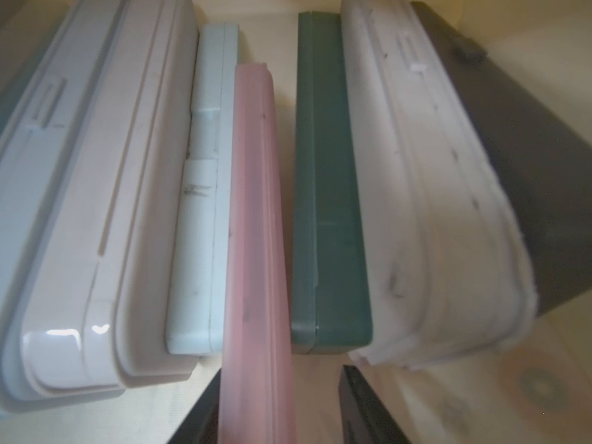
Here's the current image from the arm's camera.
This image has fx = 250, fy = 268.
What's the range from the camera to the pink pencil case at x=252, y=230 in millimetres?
It's about 86 mm away.
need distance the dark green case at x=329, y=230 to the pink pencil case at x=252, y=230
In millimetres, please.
Best guess: 32 mm.
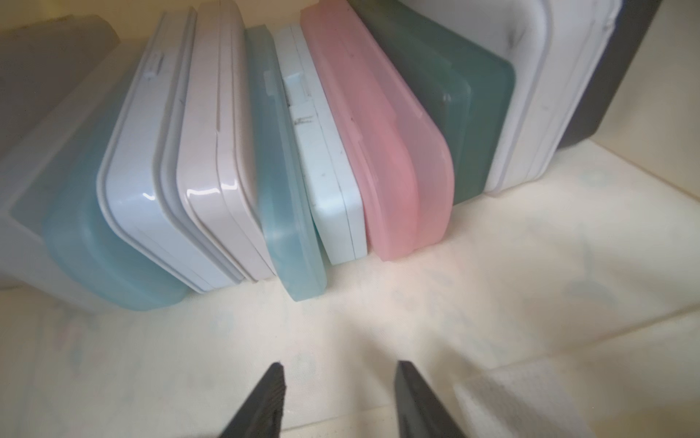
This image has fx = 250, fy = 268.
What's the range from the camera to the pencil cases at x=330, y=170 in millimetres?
It's about 128 mm away.
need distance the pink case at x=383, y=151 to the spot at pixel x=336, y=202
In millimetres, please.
Best guess: 32 mm.
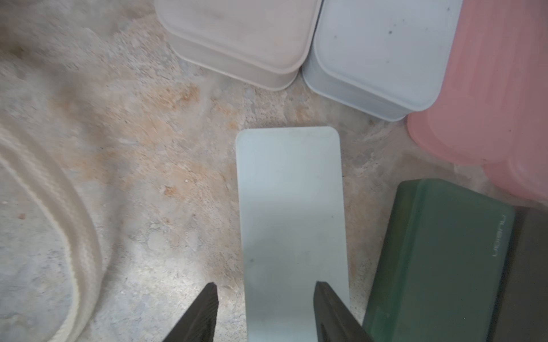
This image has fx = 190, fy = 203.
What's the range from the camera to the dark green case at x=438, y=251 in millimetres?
It's about 130 mm away.
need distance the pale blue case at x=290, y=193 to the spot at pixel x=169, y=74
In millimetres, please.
Best guess: 111 mm.
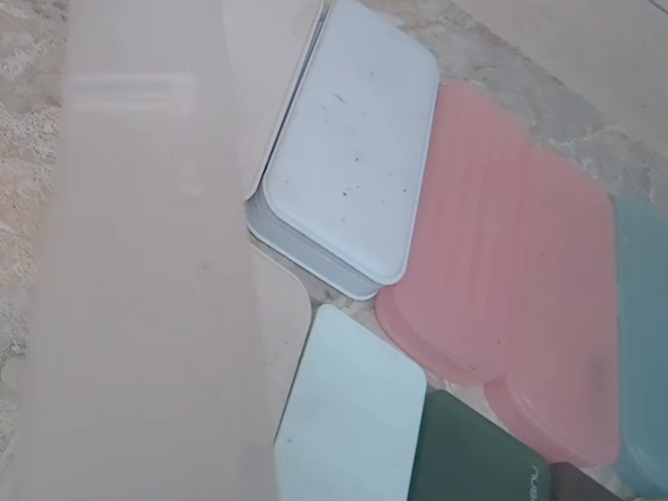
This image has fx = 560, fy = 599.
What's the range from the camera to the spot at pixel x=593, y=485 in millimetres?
It's about 333 mm away.
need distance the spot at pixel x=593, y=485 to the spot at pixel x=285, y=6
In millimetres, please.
Best guess: 298 mm.
